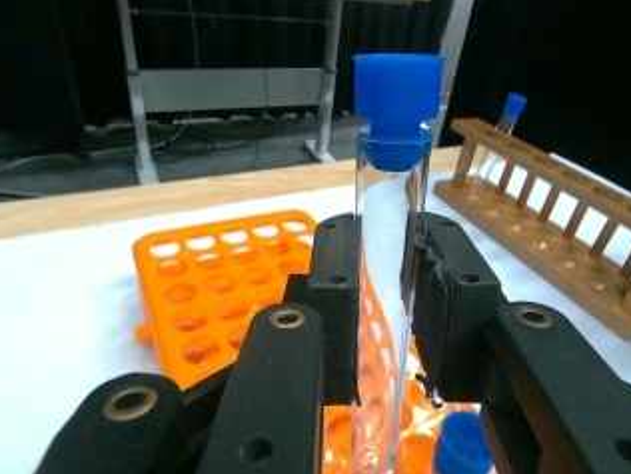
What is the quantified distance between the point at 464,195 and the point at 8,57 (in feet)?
5.346

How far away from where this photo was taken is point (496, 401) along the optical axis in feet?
0.234

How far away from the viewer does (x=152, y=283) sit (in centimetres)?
25.2

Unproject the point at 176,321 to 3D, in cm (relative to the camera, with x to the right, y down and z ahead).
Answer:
(-7.2, 4.4, 23.2)

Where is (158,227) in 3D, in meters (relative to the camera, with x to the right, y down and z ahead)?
(-0.134, -0.009, 0.382)

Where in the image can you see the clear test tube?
[384,297]

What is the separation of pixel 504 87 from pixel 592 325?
3.963 ft

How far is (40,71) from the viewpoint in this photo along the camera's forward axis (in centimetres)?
143.2

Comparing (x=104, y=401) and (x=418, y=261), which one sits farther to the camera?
(x=418, y=261)

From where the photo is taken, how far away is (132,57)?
58.53 inches

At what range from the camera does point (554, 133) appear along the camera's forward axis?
1174 mm

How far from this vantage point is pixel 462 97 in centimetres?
150.3

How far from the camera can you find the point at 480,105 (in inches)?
56.20

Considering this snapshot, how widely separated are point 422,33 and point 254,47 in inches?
41.70

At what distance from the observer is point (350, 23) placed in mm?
2230

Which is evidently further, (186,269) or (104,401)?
(186,269)

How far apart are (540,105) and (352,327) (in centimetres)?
135.9

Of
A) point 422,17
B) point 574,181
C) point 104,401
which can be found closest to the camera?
point 104,401
